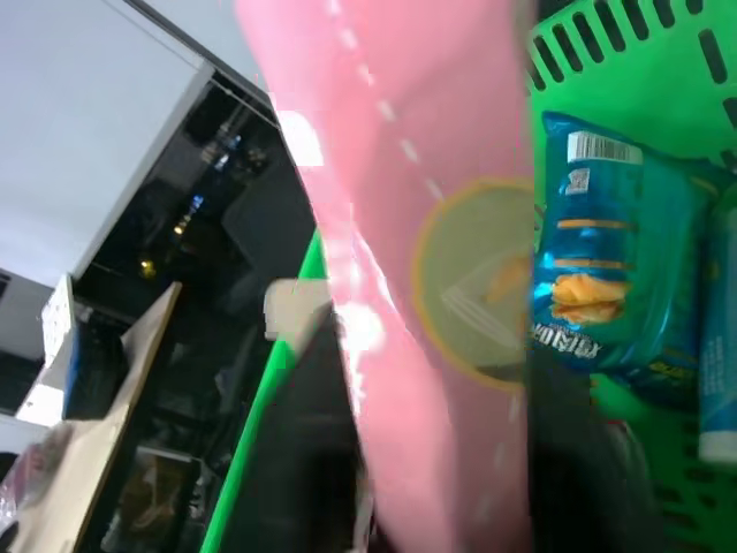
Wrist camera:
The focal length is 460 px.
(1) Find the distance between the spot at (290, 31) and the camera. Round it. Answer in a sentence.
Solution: The spot at (290, 31) appears at a camera distance of 2in.
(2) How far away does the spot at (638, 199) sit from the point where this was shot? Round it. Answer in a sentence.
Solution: The photo places the spot at (638, 199) at a depth of 8in.
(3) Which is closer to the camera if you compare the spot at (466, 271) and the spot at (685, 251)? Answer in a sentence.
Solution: Of the spot at (466, 271) and the spot at (685, 251), the camera is closer to the spot at (466, 271).
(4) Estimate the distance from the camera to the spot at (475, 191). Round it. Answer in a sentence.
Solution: The spot at (475, 191) lies at roughly 2in from the camera.
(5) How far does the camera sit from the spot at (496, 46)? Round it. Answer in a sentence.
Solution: The spot at (496, 46) sits 2in from the camera.
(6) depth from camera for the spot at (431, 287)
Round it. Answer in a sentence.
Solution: The spot at (431, 287) is at a depth of 2in.
